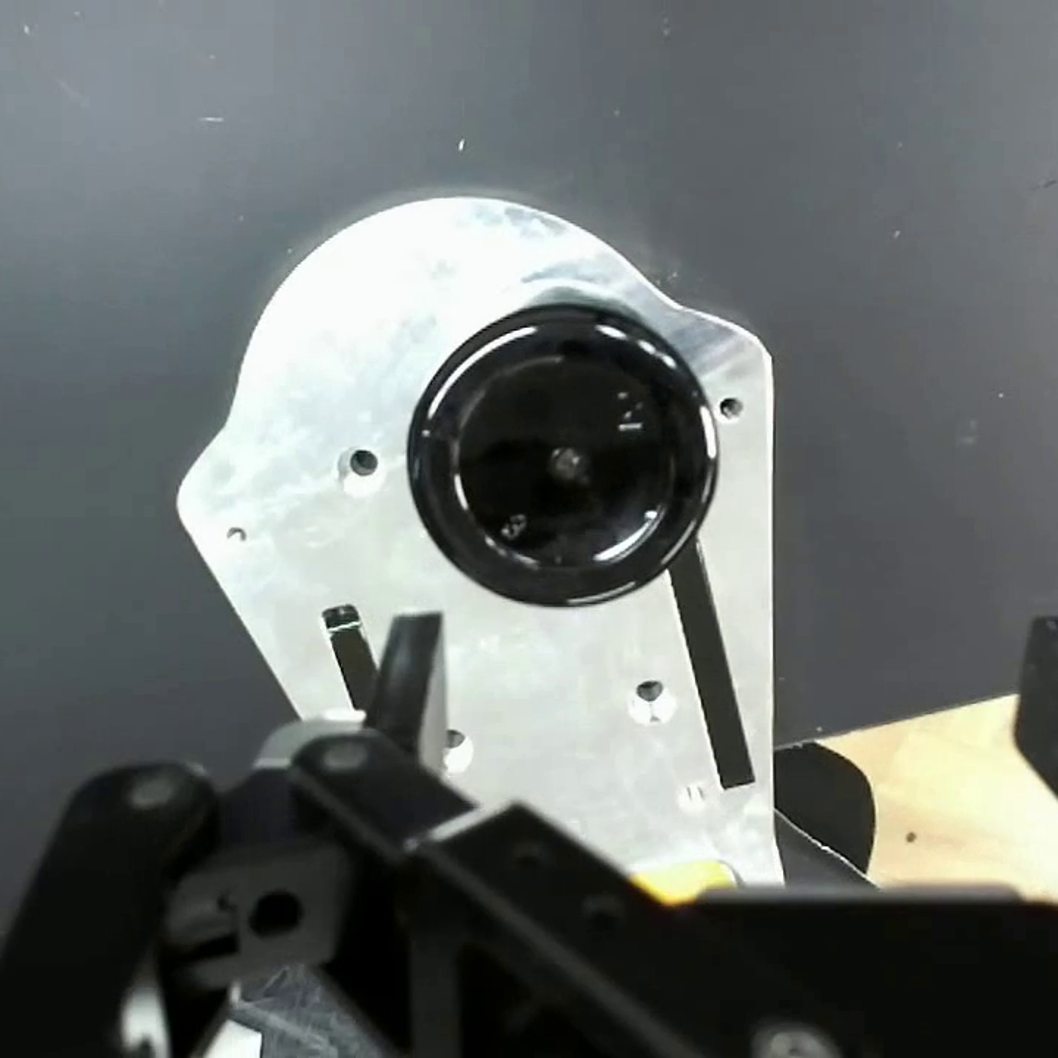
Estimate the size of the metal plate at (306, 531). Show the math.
Physical size ~ 19.3 cm
Edge pixels: (239, 377), (770, 627)
Size in the image = sqrt((770 - 239)**2 + (627 - 377)**2) = 587 px
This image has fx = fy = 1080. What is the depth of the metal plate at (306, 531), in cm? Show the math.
Distance = focal length * physical size / size in the image = 1080 * 19.3 / 587 = 35.5 cm
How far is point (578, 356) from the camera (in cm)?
32.1
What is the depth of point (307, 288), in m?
0.326
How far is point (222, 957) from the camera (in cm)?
11.1
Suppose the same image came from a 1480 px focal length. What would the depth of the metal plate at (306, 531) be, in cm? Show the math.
Distance = focal length * physical size / size in the image = 1480 * 19.3 / 587 = 48.7 cm
